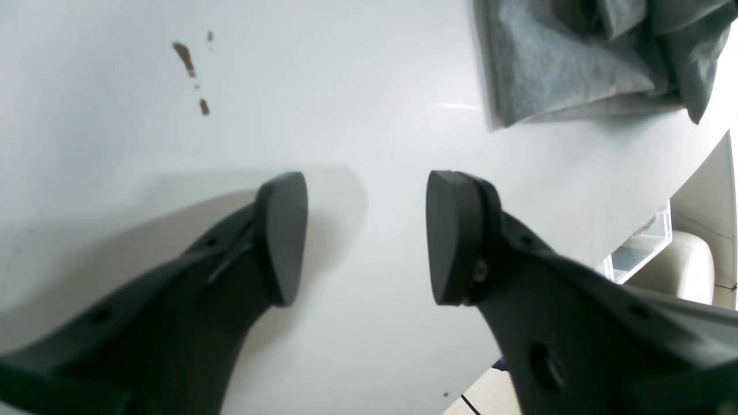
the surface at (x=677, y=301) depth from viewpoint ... 9.7 inches
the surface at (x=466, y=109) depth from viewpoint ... 6.5 inches
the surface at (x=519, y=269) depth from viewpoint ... 3.0 inches
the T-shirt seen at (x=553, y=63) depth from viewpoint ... 6.8 inches
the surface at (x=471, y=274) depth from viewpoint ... 3.3 inches
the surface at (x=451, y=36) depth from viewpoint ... 6.2 inches
